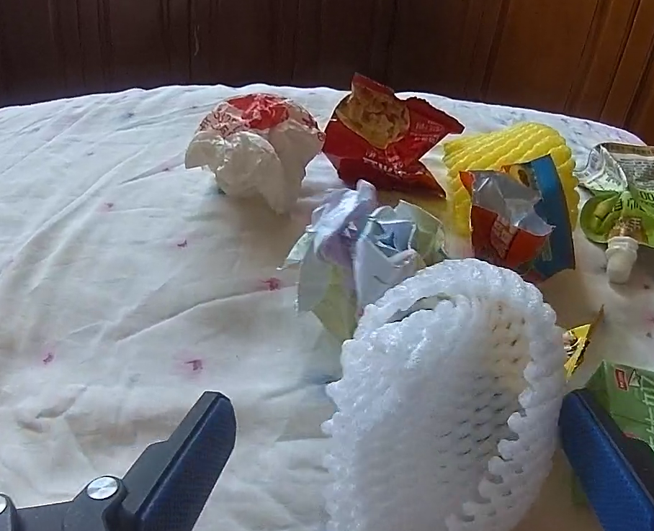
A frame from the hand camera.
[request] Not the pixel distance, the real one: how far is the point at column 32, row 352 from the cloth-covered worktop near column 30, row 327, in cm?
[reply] Approx. 1.8 cm.
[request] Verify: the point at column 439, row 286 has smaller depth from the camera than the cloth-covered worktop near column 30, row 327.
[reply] Yes.
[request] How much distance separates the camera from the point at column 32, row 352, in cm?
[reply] Approx. 21.0 cm.
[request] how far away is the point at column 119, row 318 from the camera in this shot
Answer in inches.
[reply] Approx. 9.1 in.
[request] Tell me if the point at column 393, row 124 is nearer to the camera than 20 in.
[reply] Yes.
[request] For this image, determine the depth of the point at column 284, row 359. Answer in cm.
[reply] Approx. 21.8 cm.
